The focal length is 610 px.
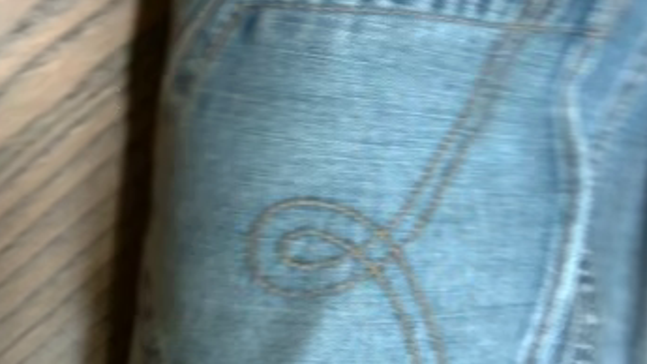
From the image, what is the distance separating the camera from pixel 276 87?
5.14 inches

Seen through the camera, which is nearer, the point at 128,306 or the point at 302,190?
the point at 302,190

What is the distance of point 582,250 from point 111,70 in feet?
0.458

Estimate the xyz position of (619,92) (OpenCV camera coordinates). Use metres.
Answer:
(0.091, -0.028, 0.204)

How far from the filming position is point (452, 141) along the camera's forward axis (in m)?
0.149

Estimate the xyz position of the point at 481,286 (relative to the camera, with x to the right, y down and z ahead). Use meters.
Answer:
(0.038, 0.026, 0.159)

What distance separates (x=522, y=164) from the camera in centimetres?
16.2

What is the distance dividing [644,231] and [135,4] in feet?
0.638

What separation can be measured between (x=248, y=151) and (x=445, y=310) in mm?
64

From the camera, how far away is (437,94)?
0.474ft

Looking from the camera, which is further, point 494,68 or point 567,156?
point 567,156

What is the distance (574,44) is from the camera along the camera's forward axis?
0.545 feet

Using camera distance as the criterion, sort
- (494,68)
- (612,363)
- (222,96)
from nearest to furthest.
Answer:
(222,96) → (494,68) → (612,363)

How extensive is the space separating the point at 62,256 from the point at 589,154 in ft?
0.505

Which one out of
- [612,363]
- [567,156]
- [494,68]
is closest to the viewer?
[494,68]

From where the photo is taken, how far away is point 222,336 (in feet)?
0.463

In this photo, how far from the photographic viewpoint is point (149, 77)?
0.511 feet

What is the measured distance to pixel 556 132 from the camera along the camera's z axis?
0.169 m

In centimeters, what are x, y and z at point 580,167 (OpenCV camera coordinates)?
(7.0, -0.4, 17.9)

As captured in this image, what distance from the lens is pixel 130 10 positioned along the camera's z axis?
0.149 meters

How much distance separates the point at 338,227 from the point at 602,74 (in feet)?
0.322

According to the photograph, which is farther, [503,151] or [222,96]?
[503,151]

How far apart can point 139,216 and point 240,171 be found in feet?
0.151
